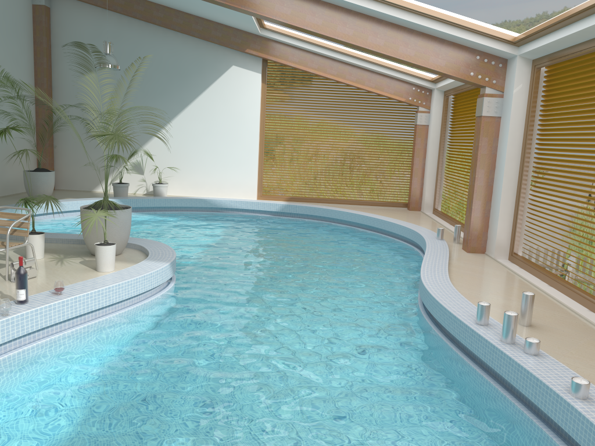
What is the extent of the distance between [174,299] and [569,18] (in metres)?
5.59

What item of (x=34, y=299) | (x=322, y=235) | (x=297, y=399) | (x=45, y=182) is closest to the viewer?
(x=297, y=399)

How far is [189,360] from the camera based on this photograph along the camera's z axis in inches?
177

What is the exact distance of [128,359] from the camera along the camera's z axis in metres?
4.44

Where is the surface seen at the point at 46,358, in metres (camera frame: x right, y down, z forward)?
(-2.14, 1.15, 4.40)

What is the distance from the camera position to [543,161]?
52.2ft

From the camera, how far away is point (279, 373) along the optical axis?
4.34 m

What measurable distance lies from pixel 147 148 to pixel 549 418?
38.2 ft

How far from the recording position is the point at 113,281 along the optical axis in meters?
5.53

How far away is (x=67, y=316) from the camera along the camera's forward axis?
16.2 feet

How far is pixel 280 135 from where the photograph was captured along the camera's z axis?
23.4 m

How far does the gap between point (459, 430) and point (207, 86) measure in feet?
37.4

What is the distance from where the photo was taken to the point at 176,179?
13.7 metres

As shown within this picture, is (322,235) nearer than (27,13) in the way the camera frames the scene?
Yes

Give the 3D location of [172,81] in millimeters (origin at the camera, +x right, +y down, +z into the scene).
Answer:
(-3221, -3639, 13254)

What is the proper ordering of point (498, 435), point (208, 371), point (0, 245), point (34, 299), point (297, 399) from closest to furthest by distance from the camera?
1. point (498, 435)
2. point (297, 399)
3. point (208, 371)
4. point (34, 299)
5. point (0, 245)

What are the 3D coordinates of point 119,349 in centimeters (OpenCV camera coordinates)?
(-160, 114, 465)

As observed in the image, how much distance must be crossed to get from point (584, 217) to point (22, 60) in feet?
51.2

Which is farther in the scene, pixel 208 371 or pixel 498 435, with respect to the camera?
pixel 208 371

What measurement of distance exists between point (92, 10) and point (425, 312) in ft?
38.0

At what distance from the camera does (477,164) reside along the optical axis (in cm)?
817

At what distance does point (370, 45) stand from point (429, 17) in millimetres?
951

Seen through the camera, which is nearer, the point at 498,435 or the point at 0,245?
the point at 498,435
